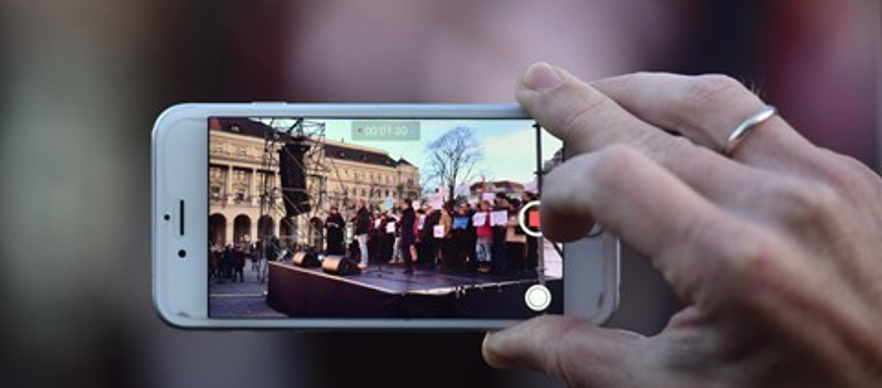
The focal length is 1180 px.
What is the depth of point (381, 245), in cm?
35.4
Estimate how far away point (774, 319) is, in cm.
24.3
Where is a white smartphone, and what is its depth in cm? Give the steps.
Position in the image: (362, 221)
Edges: (153, 203), (616, 239)
Size in the image = sqrt((616 - 153)^2 + (239 - 203)^2) = 464 px
Actual size ≈ 13.8 cm
Depth = focal length * actual size / size in the image = 1180 * 13.8 / 464 = 35.1 cm
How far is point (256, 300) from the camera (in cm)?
35.2
